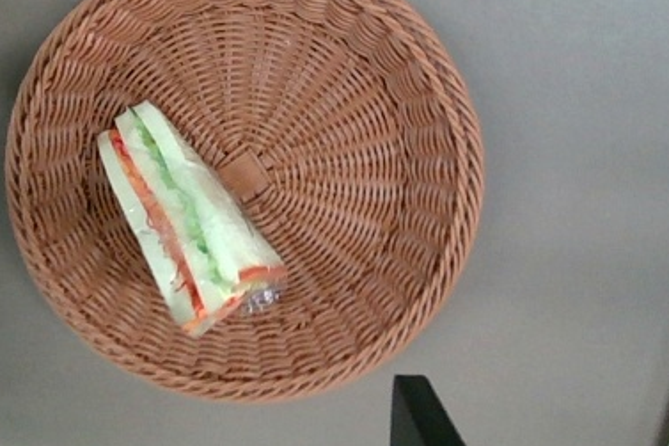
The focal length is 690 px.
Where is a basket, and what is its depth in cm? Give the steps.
Position in the image: (384, 84)
Edge pixels: (4, 172), (483, 172)
Size in pixels = 483 − 4 = 479 px
Real size ≈ 29.2 cm
Distance from the camera = focal length × real size / size in pixels = 690 × 29.2 / 479 = 42.1 cm
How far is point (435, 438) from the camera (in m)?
0.119
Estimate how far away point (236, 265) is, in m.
0.370
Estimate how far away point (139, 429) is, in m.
0.530
